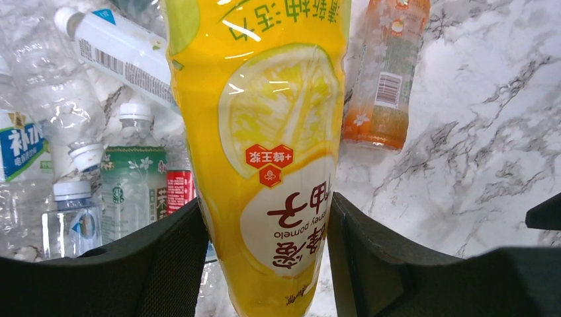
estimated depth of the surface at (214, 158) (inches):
3.6
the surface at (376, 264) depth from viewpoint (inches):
2.8
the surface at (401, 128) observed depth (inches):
11.1
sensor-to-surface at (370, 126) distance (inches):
11.0
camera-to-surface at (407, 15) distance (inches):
11.1
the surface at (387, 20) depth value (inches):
11.2
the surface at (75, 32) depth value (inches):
11.3
